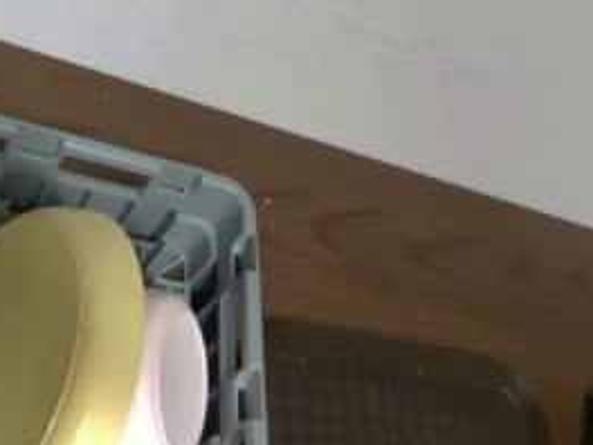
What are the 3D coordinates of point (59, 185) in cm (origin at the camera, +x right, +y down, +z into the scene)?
(-16.1, -2.5, 48.2)

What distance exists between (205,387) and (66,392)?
16.4 centimetres

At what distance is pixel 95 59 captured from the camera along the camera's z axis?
619mm

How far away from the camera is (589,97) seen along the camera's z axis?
0.708 metres

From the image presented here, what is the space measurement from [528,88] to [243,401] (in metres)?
0.418

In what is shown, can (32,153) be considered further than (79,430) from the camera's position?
Yes

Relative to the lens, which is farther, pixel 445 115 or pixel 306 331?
pixel 445 115

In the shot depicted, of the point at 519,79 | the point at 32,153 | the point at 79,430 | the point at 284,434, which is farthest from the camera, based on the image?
the point at 519,79

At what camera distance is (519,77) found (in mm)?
677

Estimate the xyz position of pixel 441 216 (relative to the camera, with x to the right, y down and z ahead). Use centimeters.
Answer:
(14.7, -0.7, 76.8)

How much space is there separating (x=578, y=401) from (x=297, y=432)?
0.320 meters

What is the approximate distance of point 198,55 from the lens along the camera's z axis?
62.4 centimetres

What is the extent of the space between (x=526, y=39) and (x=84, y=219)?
446 millimetres

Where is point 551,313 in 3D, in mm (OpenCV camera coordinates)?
(259, 92, 775)

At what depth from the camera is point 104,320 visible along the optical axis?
305 millimetres

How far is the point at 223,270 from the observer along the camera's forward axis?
1.655 feet

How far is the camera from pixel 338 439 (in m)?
0.565

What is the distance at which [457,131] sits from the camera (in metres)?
0.735

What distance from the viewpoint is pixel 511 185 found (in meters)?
0.815

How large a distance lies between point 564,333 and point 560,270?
0.273 feet

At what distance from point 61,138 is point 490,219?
0.506 m

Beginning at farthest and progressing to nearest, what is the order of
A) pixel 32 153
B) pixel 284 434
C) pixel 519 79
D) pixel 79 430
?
pixel 519 79
pixel 284 434
pixel 32 153
pixel 79 430

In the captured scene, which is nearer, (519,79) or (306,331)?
(306,331)
